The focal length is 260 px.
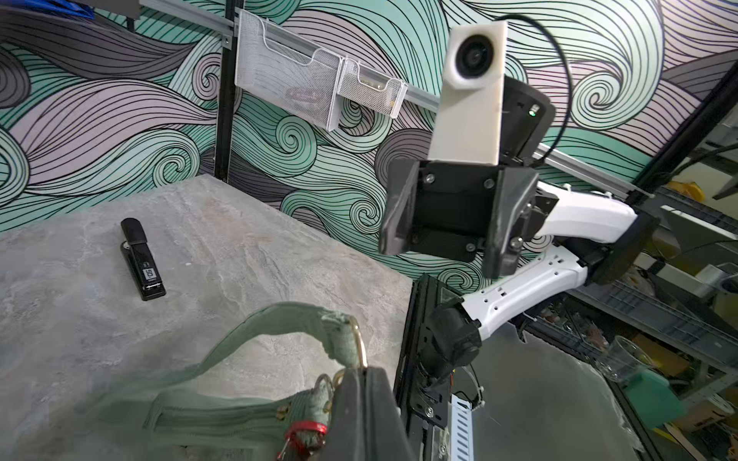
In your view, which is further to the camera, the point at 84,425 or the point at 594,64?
the point at 594,64

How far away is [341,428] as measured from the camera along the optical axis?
0.216ft

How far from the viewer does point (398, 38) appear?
59.3 centimetres

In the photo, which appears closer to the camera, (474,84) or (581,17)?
(474,84)

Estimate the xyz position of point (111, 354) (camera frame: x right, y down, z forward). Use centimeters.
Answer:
(-34.8, 15.4, 35.4)

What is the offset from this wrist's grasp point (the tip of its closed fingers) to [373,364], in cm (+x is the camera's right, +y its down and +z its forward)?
(1.7, 17.7, 38.9)

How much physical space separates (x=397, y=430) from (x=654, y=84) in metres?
0.76

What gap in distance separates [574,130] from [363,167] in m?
0.49

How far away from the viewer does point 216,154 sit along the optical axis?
833 mm

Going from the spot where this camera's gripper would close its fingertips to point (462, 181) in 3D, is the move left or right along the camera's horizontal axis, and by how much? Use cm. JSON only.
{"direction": "right", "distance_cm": 7.1}

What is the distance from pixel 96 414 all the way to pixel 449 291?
733 mm

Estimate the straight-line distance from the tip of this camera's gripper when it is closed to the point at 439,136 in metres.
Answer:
0.17

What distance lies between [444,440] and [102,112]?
2.832ft

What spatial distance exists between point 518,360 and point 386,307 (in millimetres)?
351

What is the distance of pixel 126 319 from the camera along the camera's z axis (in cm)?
39.7

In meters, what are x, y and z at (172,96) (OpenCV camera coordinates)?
(-0.472, -0.320, 0.635)

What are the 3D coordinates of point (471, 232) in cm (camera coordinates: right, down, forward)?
(8.1, -0.2, 19.4)

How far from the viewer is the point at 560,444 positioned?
48.9cm

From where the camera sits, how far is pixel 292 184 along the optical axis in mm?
823

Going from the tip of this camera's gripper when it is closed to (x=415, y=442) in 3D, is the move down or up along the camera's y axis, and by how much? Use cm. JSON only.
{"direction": "down", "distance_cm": 25.0}

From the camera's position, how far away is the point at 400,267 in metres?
0.82

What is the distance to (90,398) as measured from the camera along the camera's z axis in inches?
12.26

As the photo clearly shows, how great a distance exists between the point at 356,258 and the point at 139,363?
487 millimetres

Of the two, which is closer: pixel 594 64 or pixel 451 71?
pixel 451 71

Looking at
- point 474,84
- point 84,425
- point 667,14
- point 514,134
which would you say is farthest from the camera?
point 667,14

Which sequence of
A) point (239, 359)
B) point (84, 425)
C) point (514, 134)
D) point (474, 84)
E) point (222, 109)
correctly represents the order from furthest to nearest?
point (222, 109)
point (239, 359)
point (84, 425)
point (514, 134)
point (474, 84)

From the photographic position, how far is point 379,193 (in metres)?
0.75
